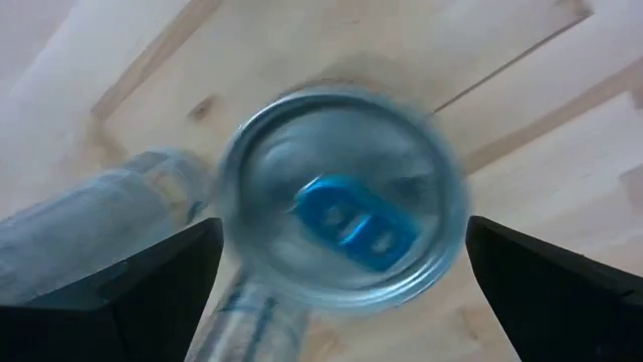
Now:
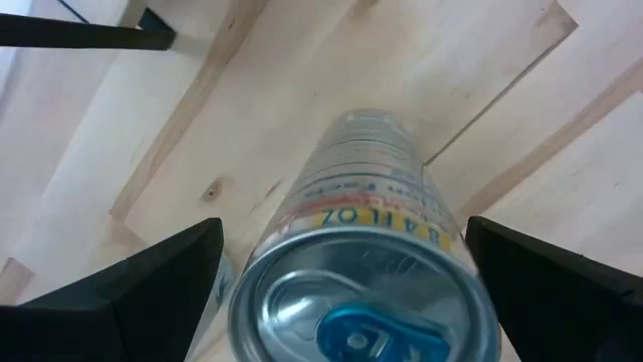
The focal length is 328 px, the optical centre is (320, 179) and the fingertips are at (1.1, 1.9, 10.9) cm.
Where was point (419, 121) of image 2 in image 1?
[422, 76]
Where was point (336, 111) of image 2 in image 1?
[342, 50]
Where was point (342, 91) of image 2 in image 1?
[351, 31]
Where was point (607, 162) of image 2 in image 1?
[580, 154]
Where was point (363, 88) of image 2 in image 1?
[371, 35]
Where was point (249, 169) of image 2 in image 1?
[244, 93]
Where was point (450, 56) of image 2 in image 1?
[460, 23]
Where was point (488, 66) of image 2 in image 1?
[498, 36]
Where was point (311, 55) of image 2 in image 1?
out of view
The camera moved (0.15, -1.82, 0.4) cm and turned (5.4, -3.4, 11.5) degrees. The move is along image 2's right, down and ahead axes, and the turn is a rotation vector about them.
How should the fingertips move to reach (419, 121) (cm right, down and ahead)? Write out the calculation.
In image 1: (422, 76)
Lens distortion: small
Without the rotation = (422, 76) rotated by (-5.4, 3.4, -11.5) degrees = (421, 88)
Parallax in y = 88 - 121 = -33 px
Pixels from centre = 88 - 179 = -91 px
Depth = (focal length * move down - pixels from centre * move ahead) / parallax = (328 * (-1.82) - (-91) * 0.4) / (-33) = (-596.96 - (-36.4)) / (-33) = -560.56 / (-33) = 17.0 cm
Right of the camera = (x - centre x) * depth / focal length = (419 - 320) * 17.0 / 328 = 5.1 cm
Down from the camera = (y - centre y) * depth / focal length = (121 - 179) * 17.0 / 328 = -3.0 cm
From the fingertips = (right, down, depth) - fingertips = (5.1, -3.0, 17.0) - (1.1, 1.9, 10.9) = (4.0, -4.9, 6.1) cm
Between the fingers? no
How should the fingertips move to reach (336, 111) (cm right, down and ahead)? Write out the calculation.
In image 1: (342, 50)
Lens distortion: small
Without the rotation = (342, 50) rotated by (-5.4, 3.4, -11.5) degrees = (338, 80)
Parallax in y = 80 - 111 = -31 px
Pixels from centre = 80 - 179 = -99 px
Depth = (focal length * move down - pixels from centre * move ahead) / parallax = (328 * (-1.82) - (-99) * 0.4) / (-31) = (-596.96 - (-39.6)) / (-31) = -557.36 / (-31) = 18.0 cm
Right of the camera = (x - centre x) * depth / focal length = (336 - 320) * 18.0 / 328 = 0.9 cm
Down from the camera = (y - centre y) * depth / focal length = (111 - 179) * 18.0 / 328 = -3.7 cm
From the fingertips = (right, down, depth) - fingertips = (0.9, -3.7, 18.0) - (1.1, 1.9, 10.9) = (-0.2, -5.6, 7.1) cm
Between the fingers? no
